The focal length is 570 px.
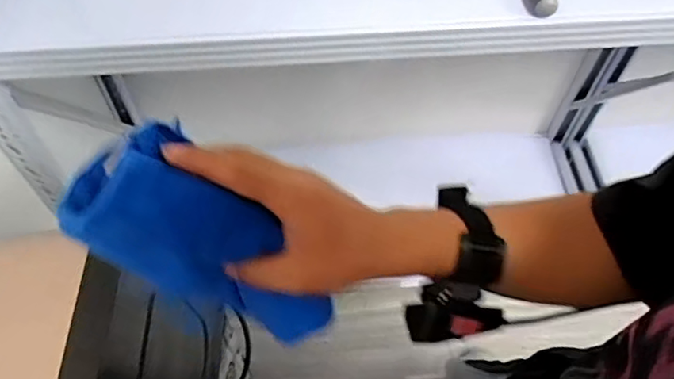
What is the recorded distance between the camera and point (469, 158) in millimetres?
1581

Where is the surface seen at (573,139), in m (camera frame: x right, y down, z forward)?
(0.659, -0.138, 1.593)

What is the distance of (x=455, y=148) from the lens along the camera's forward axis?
1.57m

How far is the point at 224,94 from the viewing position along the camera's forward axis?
150.0 cm

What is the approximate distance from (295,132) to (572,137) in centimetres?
77.4

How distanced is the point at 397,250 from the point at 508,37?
480 millimetres

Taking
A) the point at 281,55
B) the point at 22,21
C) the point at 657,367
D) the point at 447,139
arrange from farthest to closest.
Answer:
the point at 447,139 > the point at 22,21 > the point at 281,55 > the point at 657,367

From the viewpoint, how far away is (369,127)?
63.86 inches

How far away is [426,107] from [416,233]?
123.6 centimetres

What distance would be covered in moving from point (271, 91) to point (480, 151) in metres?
0.59

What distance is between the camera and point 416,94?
153.4 cm

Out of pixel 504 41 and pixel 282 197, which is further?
pixel 504 41

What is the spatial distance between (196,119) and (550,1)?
1026mm

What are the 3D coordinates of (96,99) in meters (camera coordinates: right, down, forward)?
(-0.532, -0.199, 1.265)

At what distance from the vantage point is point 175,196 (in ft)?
1.06

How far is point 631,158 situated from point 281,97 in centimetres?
96.6

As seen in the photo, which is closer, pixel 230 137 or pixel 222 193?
pixel 222 193

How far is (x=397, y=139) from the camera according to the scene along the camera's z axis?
157.4 centimetres

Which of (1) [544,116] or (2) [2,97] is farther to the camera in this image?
(1) [544,116]

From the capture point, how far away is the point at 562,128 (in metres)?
1.59

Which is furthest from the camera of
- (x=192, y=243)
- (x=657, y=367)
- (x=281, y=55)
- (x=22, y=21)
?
(x=22, y=21)

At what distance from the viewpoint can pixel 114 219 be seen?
0.31 meters

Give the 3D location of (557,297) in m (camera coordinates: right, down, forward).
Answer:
(0.163, 0.080, 0.425)
